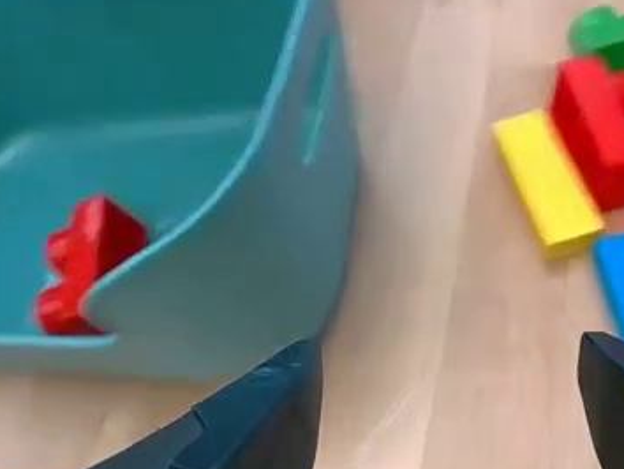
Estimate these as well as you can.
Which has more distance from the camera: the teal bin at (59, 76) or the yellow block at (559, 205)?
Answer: The teal bin.
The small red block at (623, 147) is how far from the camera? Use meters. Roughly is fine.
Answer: It's 0.23 meters away.
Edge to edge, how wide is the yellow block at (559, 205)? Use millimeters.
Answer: My estimate is 26 millimeters.
